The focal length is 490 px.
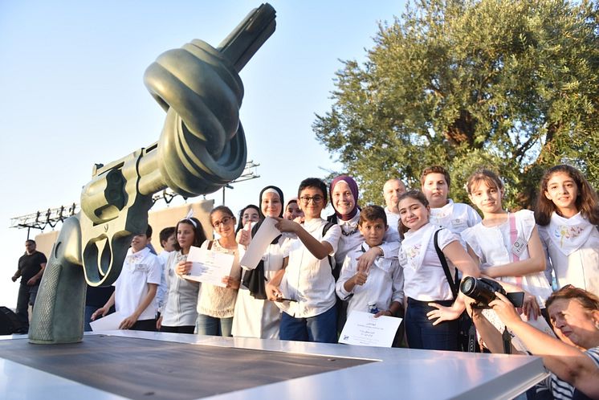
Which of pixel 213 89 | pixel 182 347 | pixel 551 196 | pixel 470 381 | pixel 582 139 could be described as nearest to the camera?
pixel 470 381

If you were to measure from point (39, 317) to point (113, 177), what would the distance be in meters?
0.69

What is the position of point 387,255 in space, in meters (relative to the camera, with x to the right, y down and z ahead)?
(0.60, 0.38, 3.39)

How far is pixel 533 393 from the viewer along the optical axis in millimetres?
2219

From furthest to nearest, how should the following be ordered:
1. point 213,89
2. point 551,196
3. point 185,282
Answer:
1. point 185,282
2. point 551,196
3. point 213,89

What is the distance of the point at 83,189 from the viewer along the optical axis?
1604 millimetres

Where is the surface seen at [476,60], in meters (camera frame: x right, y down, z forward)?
(4.67, -3.68, 13.02)

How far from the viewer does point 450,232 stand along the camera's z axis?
2949 mm

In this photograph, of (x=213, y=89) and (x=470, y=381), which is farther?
(x=213, y=89)

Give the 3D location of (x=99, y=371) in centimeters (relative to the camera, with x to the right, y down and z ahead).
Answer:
(-44, 38, 109)

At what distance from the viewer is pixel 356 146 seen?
14.5 metres

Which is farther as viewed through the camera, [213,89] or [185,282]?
[185,282]

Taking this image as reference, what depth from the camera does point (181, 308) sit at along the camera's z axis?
4.39 metres

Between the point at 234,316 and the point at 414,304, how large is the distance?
155 cm

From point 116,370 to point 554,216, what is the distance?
296 centimetres

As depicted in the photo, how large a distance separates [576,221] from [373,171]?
35.4 ft

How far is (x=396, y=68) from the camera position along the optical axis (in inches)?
540

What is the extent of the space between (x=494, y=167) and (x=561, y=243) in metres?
9.58

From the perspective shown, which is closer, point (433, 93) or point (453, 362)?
point (453, 362)

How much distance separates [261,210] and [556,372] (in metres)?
2.91

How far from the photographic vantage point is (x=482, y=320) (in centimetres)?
212

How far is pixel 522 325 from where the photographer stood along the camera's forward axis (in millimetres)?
1695

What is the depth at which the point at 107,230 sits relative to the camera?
59.3 inches
